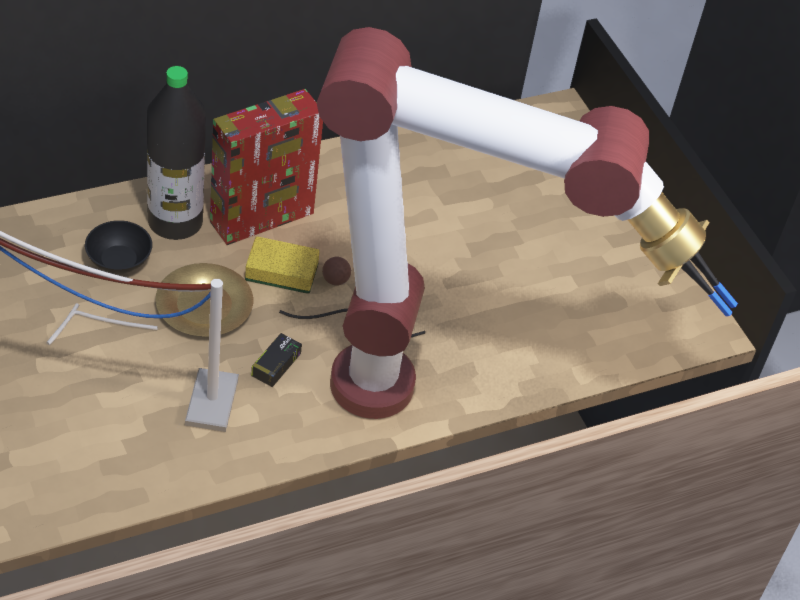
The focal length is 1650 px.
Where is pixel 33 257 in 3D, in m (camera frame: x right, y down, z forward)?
(-0.493, -0.057, 2.220)

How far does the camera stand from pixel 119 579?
1952 mm

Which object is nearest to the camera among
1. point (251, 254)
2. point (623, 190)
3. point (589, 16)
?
point (623, 190)

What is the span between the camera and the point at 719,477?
2.397 metres

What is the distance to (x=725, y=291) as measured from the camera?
218.0cm

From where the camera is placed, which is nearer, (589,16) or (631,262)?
(631,262)

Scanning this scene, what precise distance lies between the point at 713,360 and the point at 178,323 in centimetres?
83.1

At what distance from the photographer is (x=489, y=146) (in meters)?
2.052

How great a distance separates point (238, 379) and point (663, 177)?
809 millimetres

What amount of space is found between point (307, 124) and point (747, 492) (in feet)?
2.846

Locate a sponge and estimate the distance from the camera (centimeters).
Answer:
(282, 265), 256.2 centimeters

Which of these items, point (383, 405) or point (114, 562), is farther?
point (114, 562)

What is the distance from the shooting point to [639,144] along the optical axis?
6.831ft

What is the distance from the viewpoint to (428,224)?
270.5 centimetres

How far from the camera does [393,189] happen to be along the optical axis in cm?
213.4

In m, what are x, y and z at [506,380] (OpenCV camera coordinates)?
(0.162, 0.122, 2.505)

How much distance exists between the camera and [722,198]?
8.561 ft

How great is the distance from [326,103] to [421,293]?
42.6 centimetres

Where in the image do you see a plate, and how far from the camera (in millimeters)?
[199, 318], 2514 millimeters
